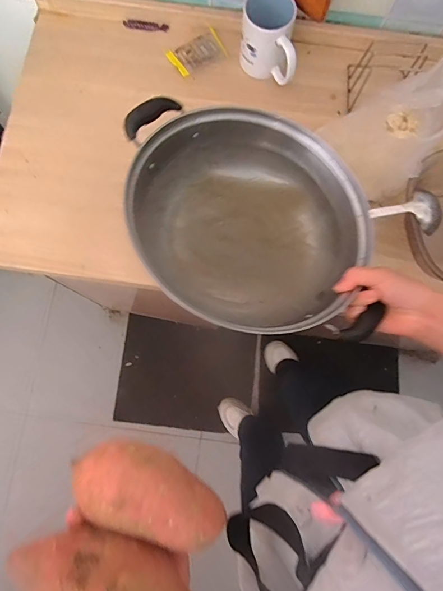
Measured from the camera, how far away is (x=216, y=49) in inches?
24.33

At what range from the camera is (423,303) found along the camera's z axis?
0.34 meters

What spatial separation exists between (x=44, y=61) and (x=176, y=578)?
756 millimetres

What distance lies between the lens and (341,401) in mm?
474

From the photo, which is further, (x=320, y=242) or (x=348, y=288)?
(x=320, y=242)

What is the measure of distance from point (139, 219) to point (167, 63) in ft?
1.22

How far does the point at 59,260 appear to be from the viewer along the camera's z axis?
556 mm

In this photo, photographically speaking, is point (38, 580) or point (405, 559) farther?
point (38, 580)

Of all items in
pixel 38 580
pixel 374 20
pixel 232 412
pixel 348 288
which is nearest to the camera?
pixel 38 580

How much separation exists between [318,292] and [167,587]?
0.32m

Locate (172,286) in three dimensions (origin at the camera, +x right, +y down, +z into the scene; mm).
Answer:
(-55, -10, 412)

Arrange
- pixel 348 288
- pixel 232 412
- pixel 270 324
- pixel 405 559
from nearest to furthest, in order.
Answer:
pixel 405 559 → pixel 348 288 → pixel 270 324 → pixel 232 412

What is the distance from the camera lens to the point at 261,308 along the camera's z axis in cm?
41.8

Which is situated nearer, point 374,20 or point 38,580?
point 38,580

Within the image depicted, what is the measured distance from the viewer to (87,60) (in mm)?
623

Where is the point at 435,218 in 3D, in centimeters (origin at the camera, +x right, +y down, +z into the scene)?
(30.3, -10.9, 51.2)

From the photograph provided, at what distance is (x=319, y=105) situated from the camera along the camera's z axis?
2.033ft

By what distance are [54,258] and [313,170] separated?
400 mm

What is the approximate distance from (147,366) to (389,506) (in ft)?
3.53

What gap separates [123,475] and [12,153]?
547 mm

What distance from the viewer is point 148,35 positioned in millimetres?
633

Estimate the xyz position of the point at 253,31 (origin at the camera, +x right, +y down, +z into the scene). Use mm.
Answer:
(48, -401, 548)

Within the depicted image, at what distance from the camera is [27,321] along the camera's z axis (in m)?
1.45
